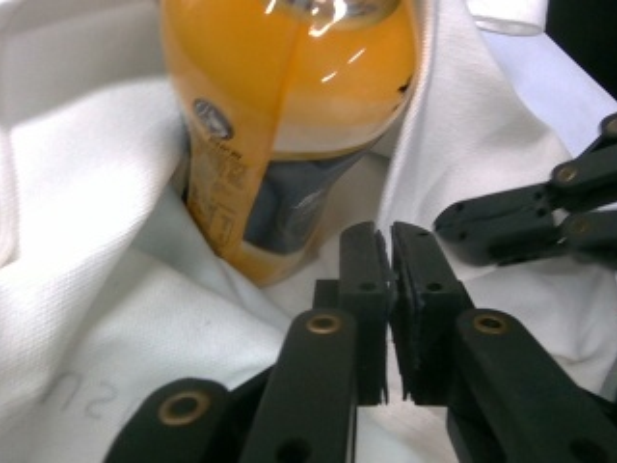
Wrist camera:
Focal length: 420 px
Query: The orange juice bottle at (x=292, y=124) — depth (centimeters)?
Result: 8.5 cm
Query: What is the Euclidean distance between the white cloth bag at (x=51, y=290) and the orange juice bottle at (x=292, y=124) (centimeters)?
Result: 7.3 cm
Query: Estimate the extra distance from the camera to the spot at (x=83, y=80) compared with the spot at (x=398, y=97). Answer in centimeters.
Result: 3.8 cm
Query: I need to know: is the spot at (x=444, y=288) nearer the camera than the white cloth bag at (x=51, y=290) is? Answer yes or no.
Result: yes
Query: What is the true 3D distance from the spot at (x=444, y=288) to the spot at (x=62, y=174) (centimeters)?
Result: 10.9 cm
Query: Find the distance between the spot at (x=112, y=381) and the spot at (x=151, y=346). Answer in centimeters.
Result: 1.2 cm
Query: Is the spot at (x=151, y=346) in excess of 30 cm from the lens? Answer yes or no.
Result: no
